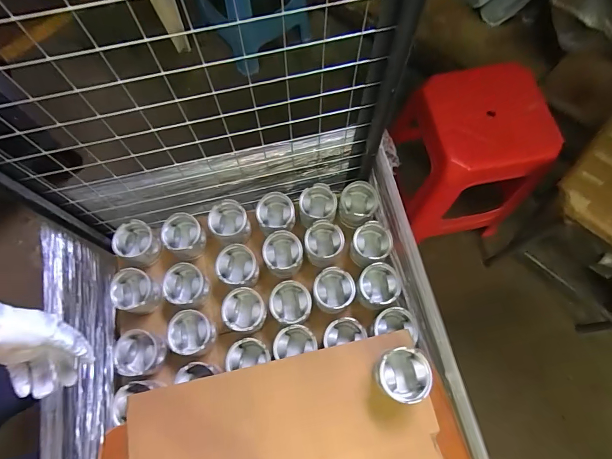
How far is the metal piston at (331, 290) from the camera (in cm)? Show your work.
Edges: (333, 266), (333, 313)
Actual span ~ 10.9 cm
Apparent span = 313 - 266 = 47 px
Focal length ~ 360 px
Distance = focal length * actual span / apparent span = 360 * 10.9 / 47 = 83.5 cm
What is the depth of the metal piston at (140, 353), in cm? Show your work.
Edges: (113, 352), (167, 352)
Actual span ~ 11.7 cm
Apparent span = 167 - 113 = 54 px
Distance = focal length * actual span / apparent span = 360 * 11.7 / 54 = 78.0 cm
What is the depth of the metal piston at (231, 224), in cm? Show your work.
Edges: (229, 199), (229, 243)
Actual span ~ 10.9 cm
Apparent span = 243 - 199 = 44 px
Distance = focal length * actual span / apparent span = 360 * 10.9 / 44 = 89.2 cm
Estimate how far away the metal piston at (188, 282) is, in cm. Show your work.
Edges: (161, 285), (209, 285)
Actual span ~ 11.1 cm
Apparent span = 209 - 161 = 48 px
Distance = focal length * actual span / apparent span = 360 * 11.1 / 48 = 83.2 cm
